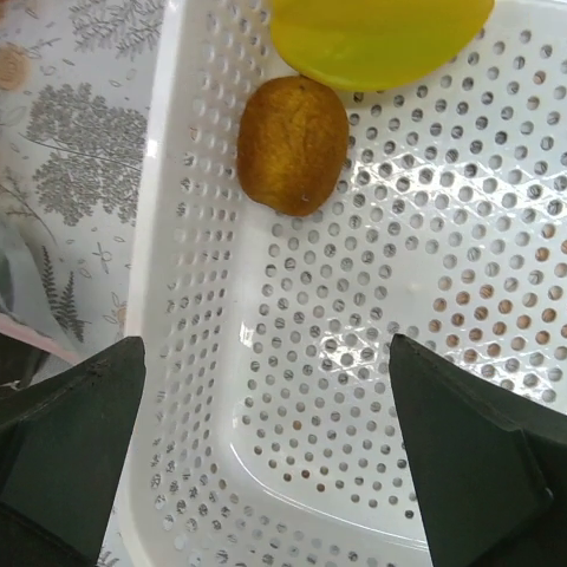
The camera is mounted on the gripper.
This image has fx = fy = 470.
<question>What does the orange-brown fruit at column 295, row 124 measure across? A rough figure will do.</question>
<answer>52 mm</answer>
<question>What's the as-the-crow-flies distance from the orange-brown fruit at column 295, row 124 to the white basket at column 478, row 221? A rough figure will do.</question>
<answer>107 mm</answer>
<question>depth of the white basket at column 478, row 221
A rough figure will do.</question>
<answer>238 mm</answer>
